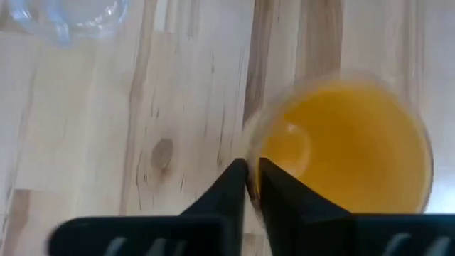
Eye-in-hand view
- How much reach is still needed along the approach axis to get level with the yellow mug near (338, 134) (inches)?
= 1.1
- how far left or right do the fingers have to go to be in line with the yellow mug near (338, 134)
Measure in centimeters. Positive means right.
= 5.2
